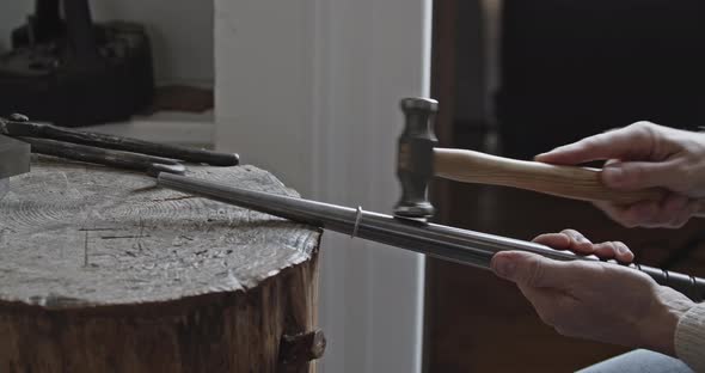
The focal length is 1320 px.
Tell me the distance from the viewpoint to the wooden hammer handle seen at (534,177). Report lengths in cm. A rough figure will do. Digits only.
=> 109
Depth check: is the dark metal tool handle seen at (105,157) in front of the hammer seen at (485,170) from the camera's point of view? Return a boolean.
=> False
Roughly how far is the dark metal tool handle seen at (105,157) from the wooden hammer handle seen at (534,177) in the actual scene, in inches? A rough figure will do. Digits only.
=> 17
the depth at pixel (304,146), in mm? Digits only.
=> 1467
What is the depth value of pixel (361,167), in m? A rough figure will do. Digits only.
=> 1.45
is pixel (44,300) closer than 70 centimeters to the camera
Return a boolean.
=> False
